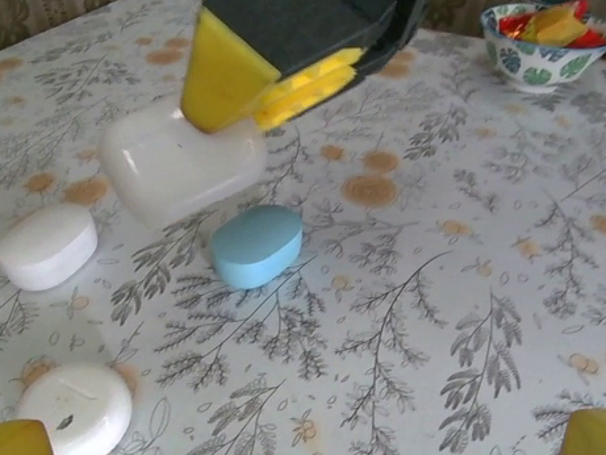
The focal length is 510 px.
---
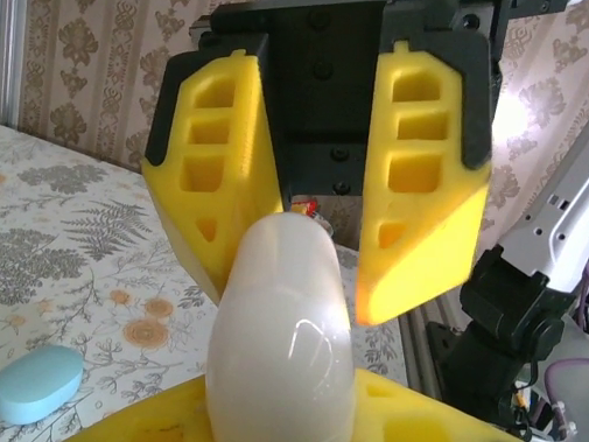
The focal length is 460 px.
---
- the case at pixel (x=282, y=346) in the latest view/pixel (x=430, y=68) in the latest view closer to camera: case at pixel (x=282, y=346) in the latest view
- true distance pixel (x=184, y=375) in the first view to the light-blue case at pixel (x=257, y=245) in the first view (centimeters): 8.2
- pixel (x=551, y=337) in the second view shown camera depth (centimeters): 41.1
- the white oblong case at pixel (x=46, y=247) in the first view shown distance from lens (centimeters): 28.4
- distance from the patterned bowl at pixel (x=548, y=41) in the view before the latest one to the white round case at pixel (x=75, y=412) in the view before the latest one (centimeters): 48.9
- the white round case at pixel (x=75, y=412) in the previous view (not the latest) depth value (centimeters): 21.0
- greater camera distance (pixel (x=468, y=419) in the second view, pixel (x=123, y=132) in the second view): pixel (x=123, y=132) in the second view
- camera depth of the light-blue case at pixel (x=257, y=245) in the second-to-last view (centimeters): 29.0
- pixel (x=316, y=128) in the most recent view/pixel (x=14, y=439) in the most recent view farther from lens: pixel (x=14, y=439) in the most recent view
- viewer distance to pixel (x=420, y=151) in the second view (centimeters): 9.7
